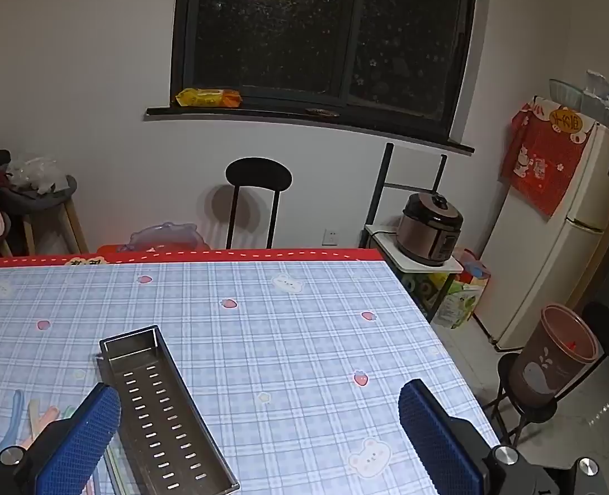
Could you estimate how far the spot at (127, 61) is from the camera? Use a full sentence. The camera's distance to the spot at (127, 61) comes out to 104.6cm.
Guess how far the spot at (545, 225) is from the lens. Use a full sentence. The camera's distance to the spot at (545, 225) comes out to 144.9cm.
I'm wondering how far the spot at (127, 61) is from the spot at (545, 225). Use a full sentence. A straight line from the spot at (545, 225) to the spot at (127, 61) would be 200.7cm long.
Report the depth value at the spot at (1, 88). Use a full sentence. The spot at (1, 88) is at a depth of 86.8cm.
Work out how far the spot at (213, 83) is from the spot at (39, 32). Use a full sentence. A string stretched from the spot at (213, 83) to the spot at (39, 32) would measure 77.8cm.
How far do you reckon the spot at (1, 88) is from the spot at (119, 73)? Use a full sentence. The straight-line distance between the spot at (1, 88) and the spot at (119, 73) is 53.6cm.
